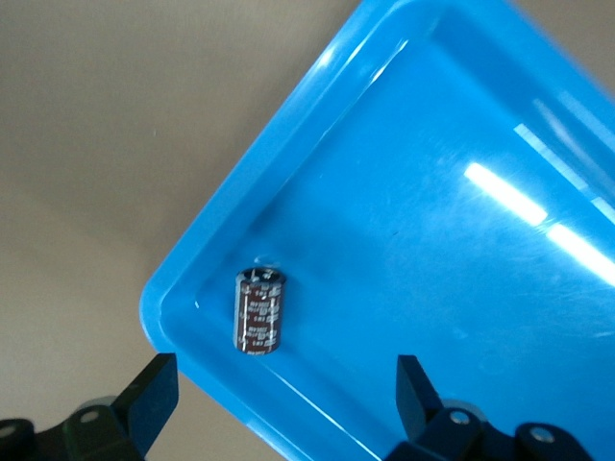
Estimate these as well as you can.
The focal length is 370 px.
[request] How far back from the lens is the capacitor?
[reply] Approximately 8.3 in.
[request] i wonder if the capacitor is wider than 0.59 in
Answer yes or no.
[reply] Yes.
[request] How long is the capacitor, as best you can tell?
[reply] That's around 2.0 in.
